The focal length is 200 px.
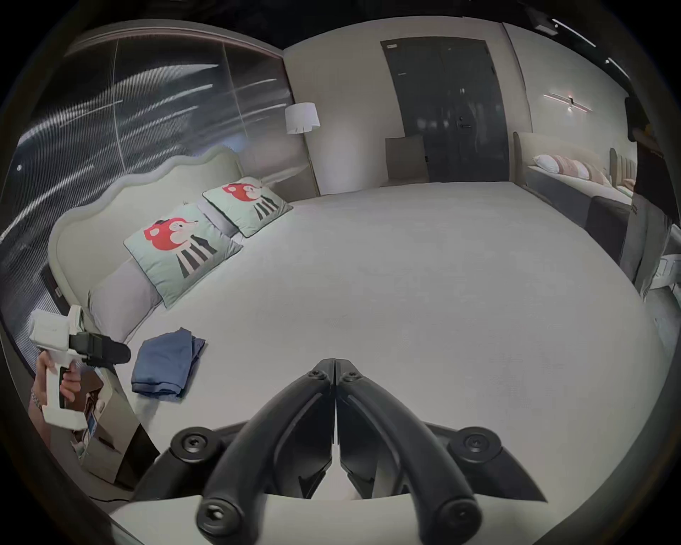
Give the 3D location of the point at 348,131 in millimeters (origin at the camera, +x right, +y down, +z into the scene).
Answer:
(104, -1891, 2264)

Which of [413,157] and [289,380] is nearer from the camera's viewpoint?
[289,380]

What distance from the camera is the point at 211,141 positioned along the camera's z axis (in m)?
1.136

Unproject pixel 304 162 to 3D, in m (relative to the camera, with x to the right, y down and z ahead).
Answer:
(-0.485, -1.491, 2.415)

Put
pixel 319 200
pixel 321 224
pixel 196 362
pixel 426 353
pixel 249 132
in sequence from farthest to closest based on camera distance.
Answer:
pixel 249 132
pixel 319 200
pixel 321 224
pixel 196 362
pixel 426 353

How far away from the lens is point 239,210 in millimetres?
965

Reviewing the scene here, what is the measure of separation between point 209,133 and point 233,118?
14.88 inches

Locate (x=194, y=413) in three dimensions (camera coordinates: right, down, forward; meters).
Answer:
(-0.247, 0.237, 0.225)

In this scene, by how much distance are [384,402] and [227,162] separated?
1775 millimetres

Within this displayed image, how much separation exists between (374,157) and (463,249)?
247.1 centimetres

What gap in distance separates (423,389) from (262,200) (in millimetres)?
1169

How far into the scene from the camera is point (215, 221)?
3.206 ft

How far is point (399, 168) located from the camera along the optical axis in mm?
1655

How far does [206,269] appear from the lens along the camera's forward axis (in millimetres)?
674

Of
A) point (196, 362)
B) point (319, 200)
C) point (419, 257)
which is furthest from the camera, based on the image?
point (319, 200)

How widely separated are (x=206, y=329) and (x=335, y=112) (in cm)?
287.4

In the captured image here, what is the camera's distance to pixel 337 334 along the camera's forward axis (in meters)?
0.323

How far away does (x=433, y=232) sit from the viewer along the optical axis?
534mm

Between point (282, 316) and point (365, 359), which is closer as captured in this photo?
point (365, 359)

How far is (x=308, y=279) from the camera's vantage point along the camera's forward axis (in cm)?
48.3

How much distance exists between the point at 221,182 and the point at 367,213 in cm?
116.7

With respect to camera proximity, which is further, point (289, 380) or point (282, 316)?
point (282, 316)

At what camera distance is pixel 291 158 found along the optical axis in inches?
85.59
